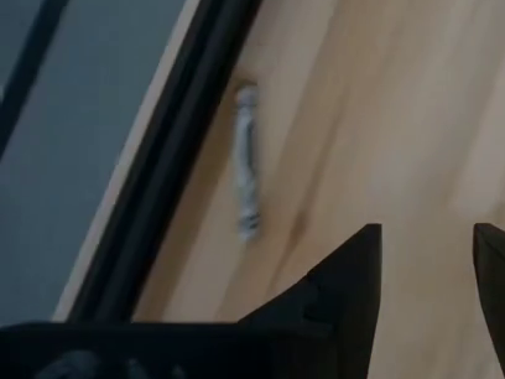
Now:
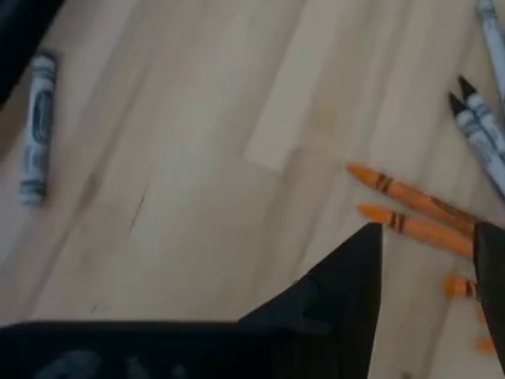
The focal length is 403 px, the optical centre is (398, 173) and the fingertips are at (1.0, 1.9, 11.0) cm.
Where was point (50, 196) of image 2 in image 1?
[263, 232]
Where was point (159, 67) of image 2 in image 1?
[357, 100]
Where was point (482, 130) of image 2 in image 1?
out of view
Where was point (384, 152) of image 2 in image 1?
out of view
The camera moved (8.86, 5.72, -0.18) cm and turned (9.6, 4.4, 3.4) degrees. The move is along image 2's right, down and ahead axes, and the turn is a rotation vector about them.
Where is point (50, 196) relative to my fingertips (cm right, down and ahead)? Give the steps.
In image 1: (263, 232)
Lens distortion: small
Without the rotation = (263, 232) rotated by (-9.6, -4.4, -3.4) degrees = (227, 316)
Shift in x = 227 − 50 = 177 px
Pixels from centre = 227 − 398 = -171 px
Depth = (focal length × move right − pixels from centre × move ahead) / shift = (403 × 8.86 − (-171) × (-0.18)) / 177 = (3570.58 − 30.78) / 177 = 3539.8 / 177 = 20.0 cm
Right of the camera ≈ -17.6 cm
Down from the camera ≈ 1.2 cm
From the fingertips = (right, down, depth) − fingertips = (-17.6, 1.2, 20.0) − (1.0, 1.9, 11.0) = (-18.6, -0.7, 9.0) cm
Is that point where the fingertips would close? no
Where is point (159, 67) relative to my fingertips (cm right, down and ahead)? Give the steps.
In image 1: (357, 100)
Lens distortion: small
Without the rotation = (357, 100) rotated by (-9.6, -4.4, -3.4) degrees = (324, 171)
Shift in x = 324 − 159 = 165 px
Pixels from centre = 324 − 398 = -74 px
Depth = (focal length × move right − pixels from centre × move ahead) / shift = (403 × 8.86 − (-74) × (-0.18)) / 165 = (3570.58 − 13.32) / 165 = 3557.26 / 165 = 21.6 cm
Right of the camera ≈ -13.0 cm
Down from the camera ≈ -5.7 cm
From the fingertips = (right, down, depth) − fingertips = (-13.0, -5.7, 21.6) − (1.0, 1.9, 11.0) = (-14.0, -7.6, 10.6) cm
Is that point where the fingertips would close? no
